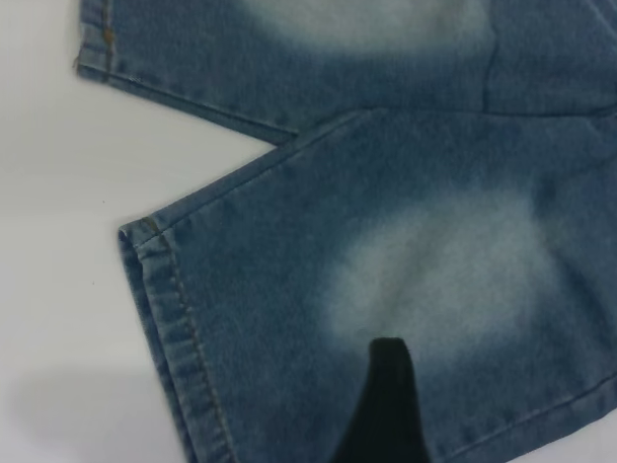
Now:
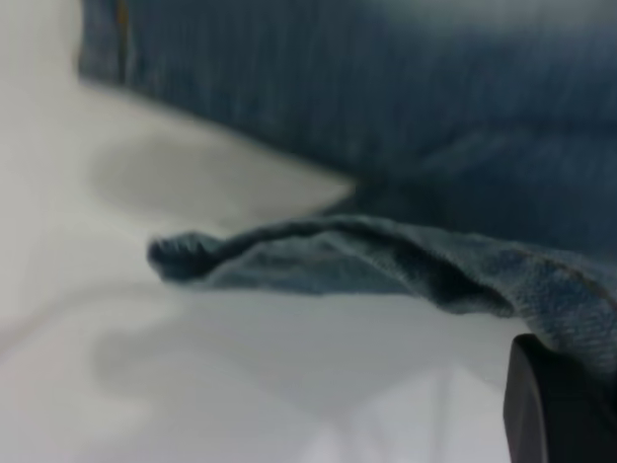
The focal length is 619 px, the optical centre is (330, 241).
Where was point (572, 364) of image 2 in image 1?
on the gripper
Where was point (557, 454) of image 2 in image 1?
on the gripper
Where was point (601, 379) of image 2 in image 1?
on the gripper
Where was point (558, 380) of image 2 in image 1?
on the gripper
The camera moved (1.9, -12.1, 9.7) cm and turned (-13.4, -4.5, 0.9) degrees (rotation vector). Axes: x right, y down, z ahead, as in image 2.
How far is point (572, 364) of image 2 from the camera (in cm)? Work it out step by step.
Same point in image 1: it moves with the camera, so can't triangulate
Depth by eye ≈ 11.2 cm
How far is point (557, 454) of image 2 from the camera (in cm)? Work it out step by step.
Same point in image 1: it moves with the camera, so can't triangulate
Depth by eye ≈ 8.6 cm
